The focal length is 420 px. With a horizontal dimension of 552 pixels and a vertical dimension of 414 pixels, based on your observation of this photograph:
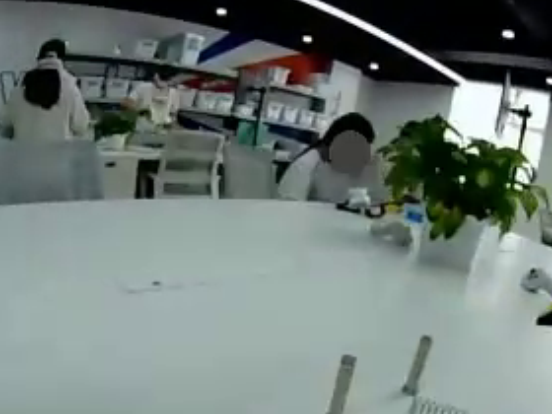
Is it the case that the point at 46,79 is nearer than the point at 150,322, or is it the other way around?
the point at 150,322

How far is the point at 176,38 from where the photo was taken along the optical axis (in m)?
5.305

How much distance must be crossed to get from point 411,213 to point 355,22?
12.760 ft

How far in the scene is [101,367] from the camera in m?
0.323

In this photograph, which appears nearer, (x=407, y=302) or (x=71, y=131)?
(x=407, y=302)

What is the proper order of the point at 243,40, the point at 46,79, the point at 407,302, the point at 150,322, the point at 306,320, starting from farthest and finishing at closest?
the point at 243,40 → the point at 46,79 → the point at 407,302 → the point at 306,320 → the point at 150,322

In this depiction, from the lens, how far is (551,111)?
4665 mm

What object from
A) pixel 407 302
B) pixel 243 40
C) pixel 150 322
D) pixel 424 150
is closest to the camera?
pixel 150 322

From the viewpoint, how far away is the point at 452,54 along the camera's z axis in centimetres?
504.5

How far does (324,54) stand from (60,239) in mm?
6433

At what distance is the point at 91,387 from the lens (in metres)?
0.291

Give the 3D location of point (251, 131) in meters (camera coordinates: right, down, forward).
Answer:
(-0.274, -0.822, 4.461)

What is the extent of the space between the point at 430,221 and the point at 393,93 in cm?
640.8

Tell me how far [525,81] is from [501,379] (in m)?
5.816

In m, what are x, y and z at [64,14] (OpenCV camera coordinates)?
(-2.783, -2.640, 4.565)

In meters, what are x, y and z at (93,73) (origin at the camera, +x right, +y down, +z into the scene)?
(-2.396, -1.838, 4.964)

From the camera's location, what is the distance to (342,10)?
4337 millimetres

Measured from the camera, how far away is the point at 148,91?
4233mm

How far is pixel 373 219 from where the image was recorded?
1.377 m

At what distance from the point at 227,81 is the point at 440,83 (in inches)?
126.10

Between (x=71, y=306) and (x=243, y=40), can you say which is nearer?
(x=71, y=306)

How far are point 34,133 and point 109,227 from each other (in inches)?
69.89

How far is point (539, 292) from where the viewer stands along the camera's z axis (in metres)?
0.801
